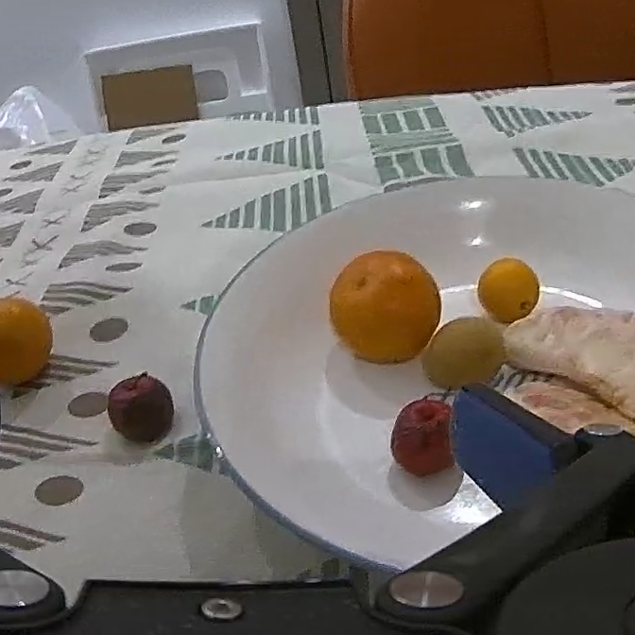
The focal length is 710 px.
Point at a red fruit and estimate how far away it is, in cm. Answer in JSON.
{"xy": [424, 426], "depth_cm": 20.6}
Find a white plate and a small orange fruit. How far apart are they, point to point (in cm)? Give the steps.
White plate: pixel (298, 418), depth ~ 23.6 cm
Small orange fruit: pixel (382, 302), depth ~ 24.7 cm
Gap in the image plane ~ 5.0 cm
Depth gap = 24.7 - 23.6 = 1.1 cm
Distance = sqrt(gap in the image plane**2 + depth gap**2) = sqrt(5.0**2 + 1.1**2) = 5.1 cm
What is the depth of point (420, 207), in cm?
30.3
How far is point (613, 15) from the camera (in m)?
0.681
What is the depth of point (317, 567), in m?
0.191
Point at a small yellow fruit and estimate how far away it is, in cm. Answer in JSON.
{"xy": [466, 353], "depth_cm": 23.1}
